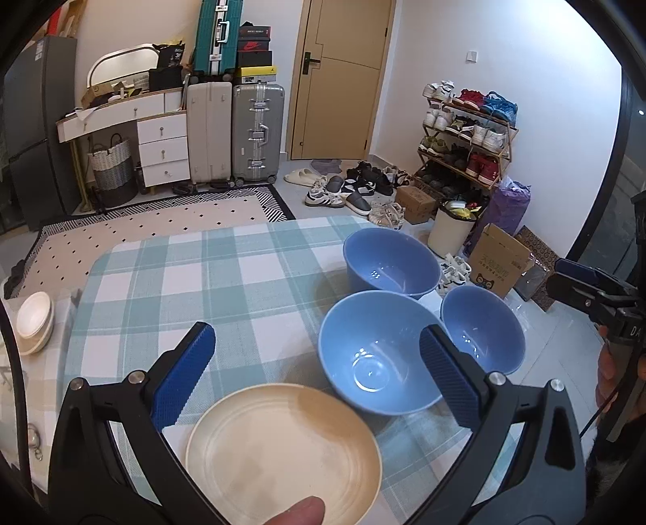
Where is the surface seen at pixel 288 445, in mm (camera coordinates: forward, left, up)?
(257, 36, -257)

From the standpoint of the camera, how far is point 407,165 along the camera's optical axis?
2632mm

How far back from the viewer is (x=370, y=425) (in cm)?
30.6

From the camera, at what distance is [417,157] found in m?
2.467

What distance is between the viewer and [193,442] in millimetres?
217

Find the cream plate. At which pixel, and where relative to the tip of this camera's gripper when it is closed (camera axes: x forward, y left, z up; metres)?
(283, 452), offset (0.116, 0.042, -0.229)

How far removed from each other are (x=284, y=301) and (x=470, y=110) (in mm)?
1982

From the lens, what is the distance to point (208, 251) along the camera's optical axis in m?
0.572

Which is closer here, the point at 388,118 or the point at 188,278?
the point at 188,278

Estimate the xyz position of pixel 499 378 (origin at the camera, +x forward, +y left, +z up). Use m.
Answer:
(0.061, -0.066, -0.044)

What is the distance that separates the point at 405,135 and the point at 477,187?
1.186 metres

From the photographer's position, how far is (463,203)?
4.774ft

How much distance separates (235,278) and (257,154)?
1.791 m

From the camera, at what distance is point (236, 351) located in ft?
1.260

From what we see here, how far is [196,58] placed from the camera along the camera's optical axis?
133.1cm

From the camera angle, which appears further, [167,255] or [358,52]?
[358,52]

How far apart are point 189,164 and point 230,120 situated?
52.1 cm

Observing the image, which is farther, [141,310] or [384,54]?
[384,54]
